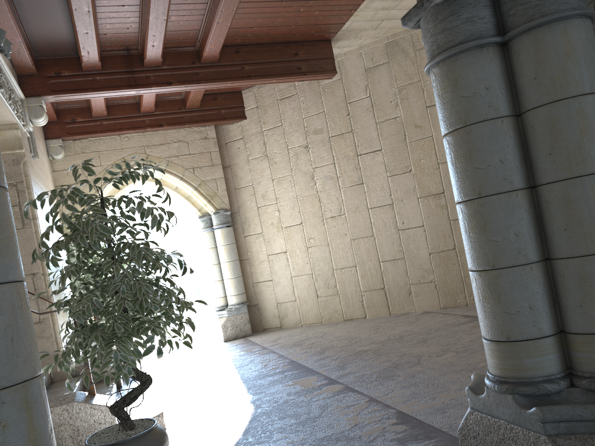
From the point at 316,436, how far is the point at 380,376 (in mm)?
1064

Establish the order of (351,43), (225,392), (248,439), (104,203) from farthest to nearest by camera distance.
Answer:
(351,43)
(225,392)
(248,439)
(104,203)

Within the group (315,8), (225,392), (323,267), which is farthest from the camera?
(323,267)

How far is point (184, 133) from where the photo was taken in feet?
22.8

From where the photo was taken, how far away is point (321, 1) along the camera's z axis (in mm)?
4970

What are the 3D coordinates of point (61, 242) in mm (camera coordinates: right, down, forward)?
(-1028, -20, 2247)

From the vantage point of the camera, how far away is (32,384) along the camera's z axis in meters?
1.21

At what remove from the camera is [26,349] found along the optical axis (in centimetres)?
121

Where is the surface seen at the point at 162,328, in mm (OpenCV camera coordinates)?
(-617, 372, 2351)

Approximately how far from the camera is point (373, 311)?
652cm

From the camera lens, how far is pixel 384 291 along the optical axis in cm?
644

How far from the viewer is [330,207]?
667cm

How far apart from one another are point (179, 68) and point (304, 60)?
1.41 m

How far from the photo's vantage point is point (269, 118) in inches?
274

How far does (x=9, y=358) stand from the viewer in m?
1.16

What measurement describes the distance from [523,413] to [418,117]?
501 cm

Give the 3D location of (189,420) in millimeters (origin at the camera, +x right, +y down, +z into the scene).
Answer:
(-742, 1197, 3544)

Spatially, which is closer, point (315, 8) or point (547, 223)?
point (547, 223)

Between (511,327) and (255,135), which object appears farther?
(255,135)

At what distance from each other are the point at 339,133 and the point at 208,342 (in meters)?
3.35

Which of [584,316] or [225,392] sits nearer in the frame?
[584,316]

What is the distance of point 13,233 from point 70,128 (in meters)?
5.75

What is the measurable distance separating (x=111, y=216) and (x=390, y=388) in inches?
80.8
